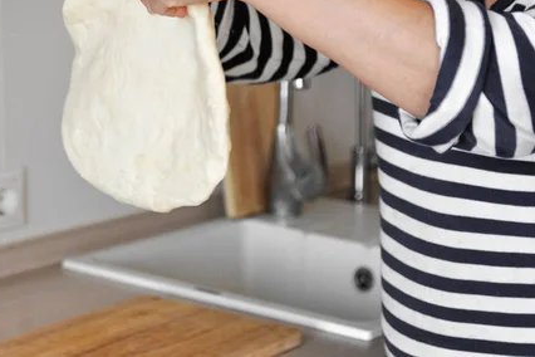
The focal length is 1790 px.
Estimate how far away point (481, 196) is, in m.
1.60
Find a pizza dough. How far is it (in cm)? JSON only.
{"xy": [142, 94], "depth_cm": 171.5}
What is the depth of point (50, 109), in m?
2.08
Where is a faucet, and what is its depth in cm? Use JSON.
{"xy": [293, 164], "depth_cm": 231.0}
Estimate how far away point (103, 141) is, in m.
1.74
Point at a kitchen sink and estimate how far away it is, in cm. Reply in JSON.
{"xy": [265, 267], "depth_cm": 228.0}
